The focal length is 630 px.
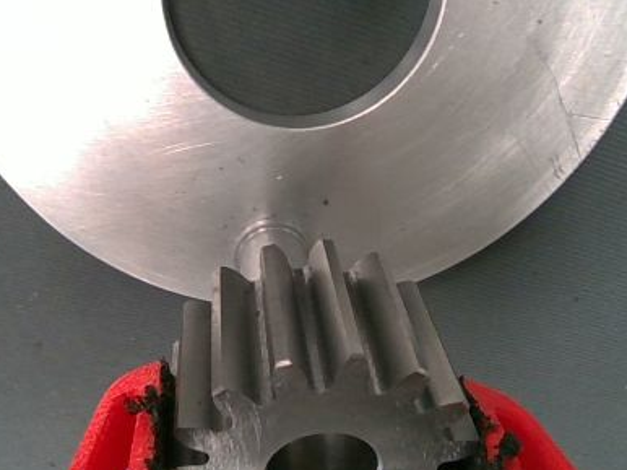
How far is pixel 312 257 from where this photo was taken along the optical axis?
0.090 m

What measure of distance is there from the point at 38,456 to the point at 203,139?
0.105 m

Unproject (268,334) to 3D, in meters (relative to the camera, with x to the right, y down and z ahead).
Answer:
(-0.006, 0.012, 0.079)

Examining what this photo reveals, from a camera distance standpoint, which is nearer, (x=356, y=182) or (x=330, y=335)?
(x=330, y=335)

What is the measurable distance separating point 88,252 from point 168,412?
6.7 centimetres

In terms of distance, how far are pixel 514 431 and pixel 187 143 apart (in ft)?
0.261

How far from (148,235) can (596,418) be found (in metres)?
0.141

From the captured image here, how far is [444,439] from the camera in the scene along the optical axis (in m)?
0.083

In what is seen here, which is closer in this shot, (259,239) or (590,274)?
(259,239)

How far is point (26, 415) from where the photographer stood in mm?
159

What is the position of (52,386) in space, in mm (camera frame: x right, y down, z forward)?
(-67, 39, 156)

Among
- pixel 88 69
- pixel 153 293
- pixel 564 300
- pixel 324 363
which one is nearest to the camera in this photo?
pixel 324 363

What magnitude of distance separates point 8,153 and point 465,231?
0.099 m

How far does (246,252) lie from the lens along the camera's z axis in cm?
13.5

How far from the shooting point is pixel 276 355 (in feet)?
0.247

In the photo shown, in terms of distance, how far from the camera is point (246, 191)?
5.21 inches

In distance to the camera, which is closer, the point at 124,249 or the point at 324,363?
the point at 324,363

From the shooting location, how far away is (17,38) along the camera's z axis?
0.111m

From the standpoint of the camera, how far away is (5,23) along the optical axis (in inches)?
4.29

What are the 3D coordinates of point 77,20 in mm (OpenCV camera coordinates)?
(-43, -39, 111)

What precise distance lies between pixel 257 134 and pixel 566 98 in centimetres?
6.2

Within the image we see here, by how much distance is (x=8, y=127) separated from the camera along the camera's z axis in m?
0.118

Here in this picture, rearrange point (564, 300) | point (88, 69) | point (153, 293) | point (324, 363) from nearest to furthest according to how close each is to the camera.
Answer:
point (324, 363)
point (88, 69)
point (153, 293)
point (564, 300)
